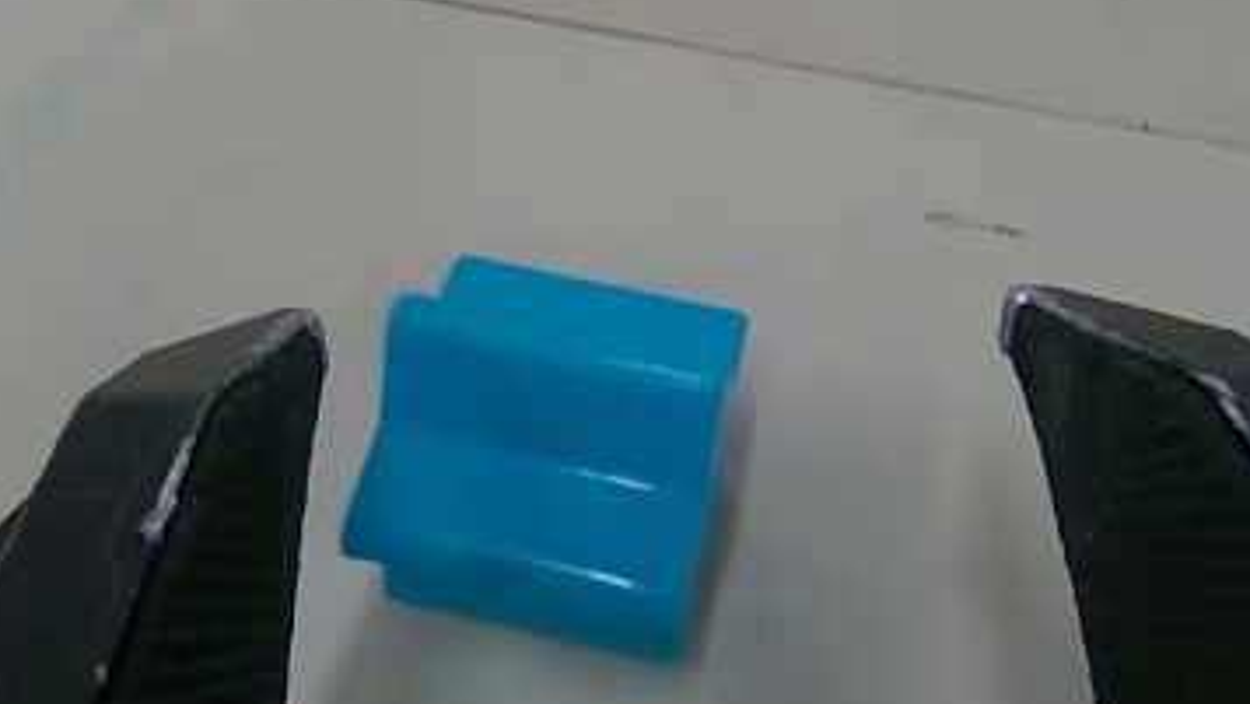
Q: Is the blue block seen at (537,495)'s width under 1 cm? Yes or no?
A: no
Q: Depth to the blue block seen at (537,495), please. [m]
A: around 0.116 m
